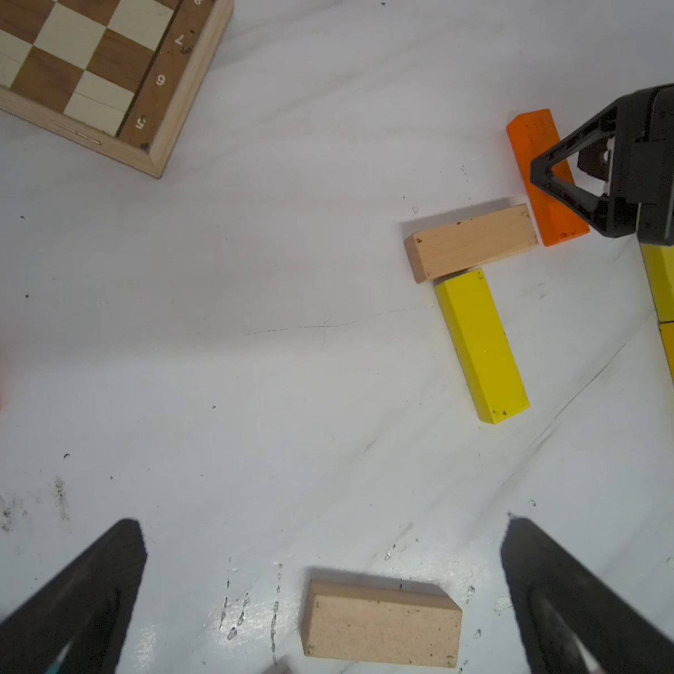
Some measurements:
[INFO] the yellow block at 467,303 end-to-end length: 0.088 m
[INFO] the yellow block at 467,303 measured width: 0.032 m
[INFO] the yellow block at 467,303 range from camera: 0.239 m
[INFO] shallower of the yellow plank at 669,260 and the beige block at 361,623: The beige block
